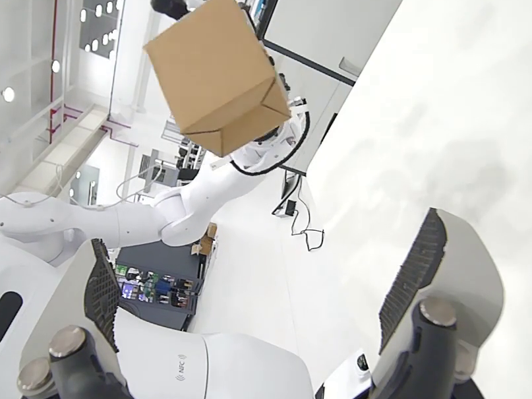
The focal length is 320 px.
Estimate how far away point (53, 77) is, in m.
5.61
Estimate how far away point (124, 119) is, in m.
6.24
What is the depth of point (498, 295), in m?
0.08
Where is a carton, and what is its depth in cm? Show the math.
Pixel: (217, 74)
Endpoints: (167, 104), (266, 51)
Span in pixels = sqrt((266 - 167)^2 + (104 - 51)^2) = 112 px
Real span ≈ 8.4 cm
Depth = focal length * real span / span in pixels = 320 * 8.4 / 112 = 24.0 cm
